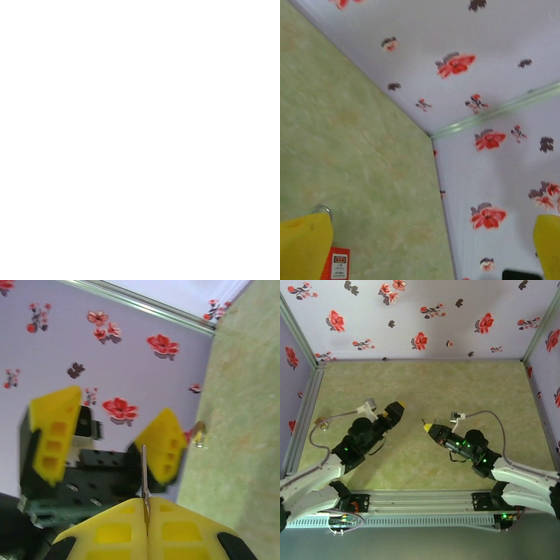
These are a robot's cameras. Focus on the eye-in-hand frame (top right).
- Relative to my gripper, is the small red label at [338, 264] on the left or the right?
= left
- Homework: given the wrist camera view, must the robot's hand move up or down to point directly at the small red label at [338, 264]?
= down
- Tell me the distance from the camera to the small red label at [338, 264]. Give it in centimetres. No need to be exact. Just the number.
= 31
